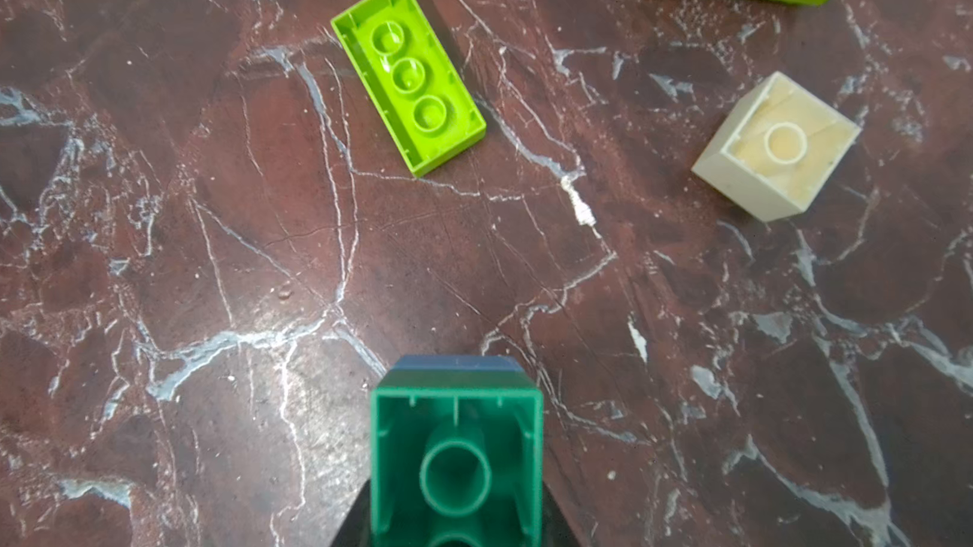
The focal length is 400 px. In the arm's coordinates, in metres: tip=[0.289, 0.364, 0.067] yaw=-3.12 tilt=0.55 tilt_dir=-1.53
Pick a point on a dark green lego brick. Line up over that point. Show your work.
Dark green lego brick: at (456, 414)
Spot straight below the gripper: (454, 500)
Error right in the picture ≈ 0.000 m
Error up in the picture ≈ 0.022 m
Picture right, in the arm's axes = (cos(yaw), sin(yaw)) = (cos(-3.12), sin(-3.12)) = (-1.000, -0.022)
Picture up, in the arm's axes = (-sin(yaw), cos(yaw)) = (0.022, -1.000)
Move = error right * picture right + error up * picture up = 0.000 * (-1.000, -0.022) + 0.022 * (0.022, -1.000) = (0.000, -0.022) m
Goal = tip + move = (0.289, 0.364) + (0.000, -0.022) = (0.289, 0.342) m
Distance to move = sqrt(0.000^2 + (-0.022)^2) = 0.022 m
Lined up before moving (within 0.02 m)? 0.022 >= 0.02, so no
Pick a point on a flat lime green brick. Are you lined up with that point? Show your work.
Flat lime green brick: at (409, 76)
Spot straight below the gripper: (454, 500)
Error right in the picture ≈ -0.018 m
Error up in the picture ≈ 0.124 m
Picture right, in the arm's axes = (cos(yaw), sin(yaw)) = (cos(-3.12), sin(-3.12)) = (-1.000, -0.022)
Picture up, in the arm's axes = (-sin(yaw), cos(yaw)) = (0.022, -1.000)
Move = error right * picture right + error up * picture up = -0.018 * (-1.000, -0.022) + 0.124 * (0.022, -1.000) = (0.021, -0.124) m
Goal = tip + move = (0.289, 0.364) + (0.021, -0.124) = (0.310, 0.240) m
Distance to move = sqrt(0.021^2 + (-0.124)^2) = 0.126 m
Lined up (within 0.02 m)? 0.126 >= 0.02, so no
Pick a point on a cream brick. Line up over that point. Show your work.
Cream brick: at (776, 146)
Spot straight below the gripper: (454, 500)
Error right in the picture ≈ 0.105 m
Error up in the picture ≈ 0.092 m
Picture right, in the arm's axes = (cos(yaw), sin(yaw)) = (cos(-3.12), sin(-3.12)) = (-1.000, -0.022)
Picture up, in the arm's axes = (-sin(yaw), cos(yaw)) = (0.022, -1.000)
Move = error right * picture right + error up * picture up = 0.105 * (-1.000, -0.022) + 0.092 * (0.022, -1.000) = (-0.103, -0.094) m
Goal = tip + move = (0.289, 0.364) + (-0.103, -0.094) = (0.186, 0.270) m
Distance to move = sqrt((-0.103)^2 + (-0.094)^2) = 0.139 m
Lined up before moving (within 0.02 m)? 0.139 >= 0.02, so no
